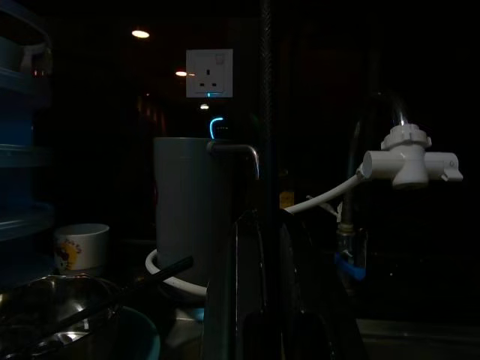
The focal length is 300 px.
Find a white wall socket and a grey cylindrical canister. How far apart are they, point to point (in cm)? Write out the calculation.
White wall socket: at (208, 67), depth: about 50.9 cm
Grey cylindrical canister: at (192, 176), depth: about 41.6 cm
Difference across the image: about 18.4 cm
Depth difference = 50.9 - 41.6 = 9.3 cm
Straight-line distance = sqrt(difference across the image^2 + depth difference^2) = sqrt(18.4^2 + 9.3^2) = 20.6 cm
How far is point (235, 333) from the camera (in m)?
0.060
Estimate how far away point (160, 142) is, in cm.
42.9
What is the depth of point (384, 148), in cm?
29.0
